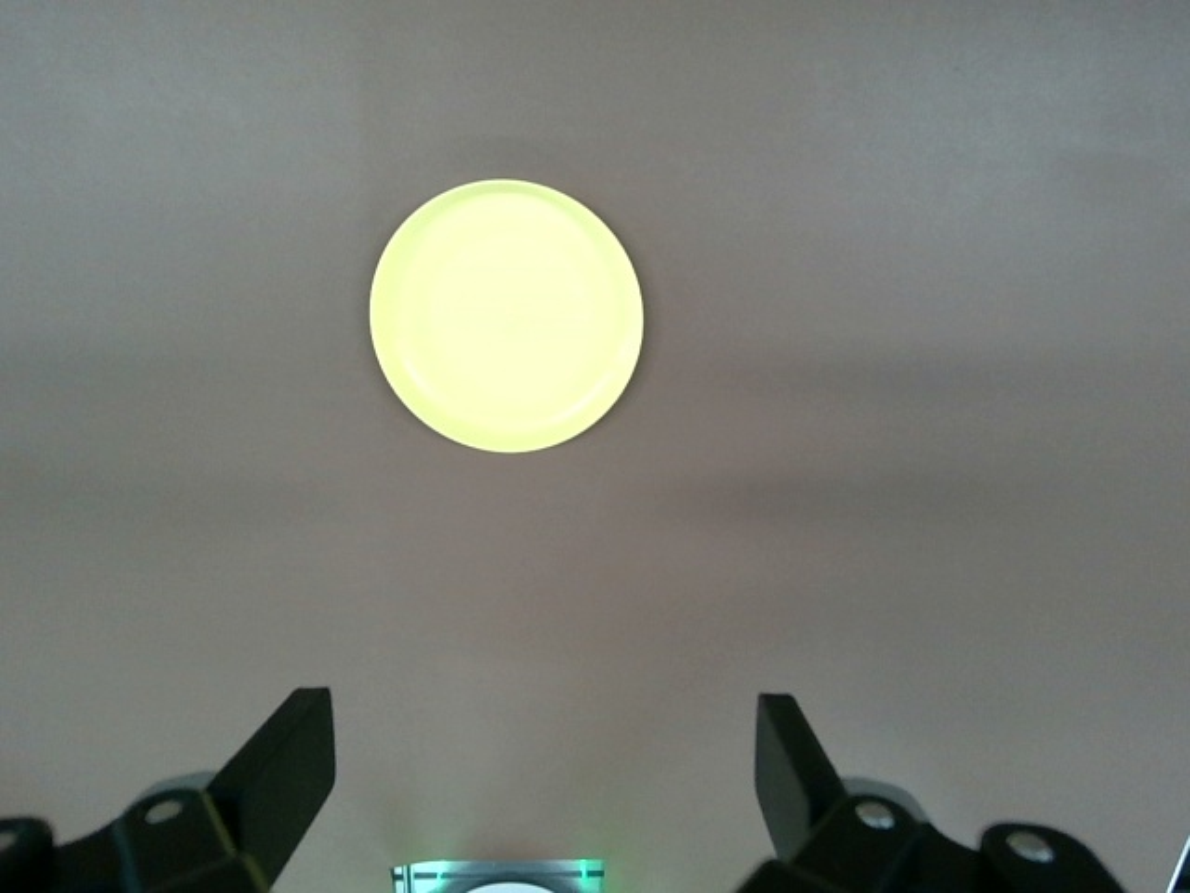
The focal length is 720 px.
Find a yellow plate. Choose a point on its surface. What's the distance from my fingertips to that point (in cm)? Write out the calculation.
Where the fingertips would meet: pixel (552, 711), depth ≈ 16.4 cm
Yellow plate: pixel (506, 293), depth ≈ 49.8 cm
Forward = object depth - fingertip depth = 49.8 - 16.4 = 33.4 cm
Right of the fingertips ≈ -5.4 cm
Down from the fingertips ≈ -16.8 cm
Straight-line distance = √(forward² + right² + down²) = √(33.4² + (-5.4)² + (-16.8)²) = 37.8 cm
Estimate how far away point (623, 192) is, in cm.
48.3
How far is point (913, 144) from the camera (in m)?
0.482
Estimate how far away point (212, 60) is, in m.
0.446
